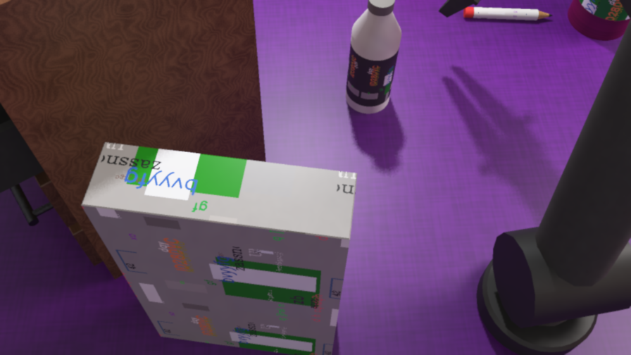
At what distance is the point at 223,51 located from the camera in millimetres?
537

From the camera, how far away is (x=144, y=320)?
68.7 cm

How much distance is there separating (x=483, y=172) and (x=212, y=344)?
1.278 ft

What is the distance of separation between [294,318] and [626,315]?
390 millimetres

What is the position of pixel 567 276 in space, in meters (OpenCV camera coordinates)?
(0.228, 0.089, 0.572)

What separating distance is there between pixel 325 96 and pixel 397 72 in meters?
0.110

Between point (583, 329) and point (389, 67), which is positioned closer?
point (583, 329)

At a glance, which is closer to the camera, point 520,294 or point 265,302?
point 265,302

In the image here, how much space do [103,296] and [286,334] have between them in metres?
0.225

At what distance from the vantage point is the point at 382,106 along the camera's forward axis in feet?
2.748

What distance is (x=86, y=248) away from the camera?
0.668 m

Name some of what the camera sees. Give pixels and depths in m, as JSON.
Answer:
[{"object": "box", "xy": [227, 244], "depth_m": 0.453}, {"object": "bottle", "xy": [372, 57], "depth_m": 0.748}, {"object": "marker", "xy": [504, 13], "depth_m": 0.925}]

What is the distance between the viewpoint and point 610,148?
45.9cm

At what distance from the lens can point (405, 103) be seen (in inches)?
33.48

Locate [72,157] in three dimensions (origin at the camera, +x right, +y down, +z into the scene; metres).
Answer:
(-0.200, -0.017, 0.522)

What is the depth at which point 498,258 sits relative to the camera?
0.648 metres

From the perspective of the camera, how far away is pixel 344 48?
2.951 feet

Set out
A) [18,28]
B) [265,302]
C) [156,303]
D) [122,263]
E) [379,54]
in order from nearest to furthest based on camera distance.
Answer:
[18,28] → [122,263] → [265,302] → [156,303] → [379,54]
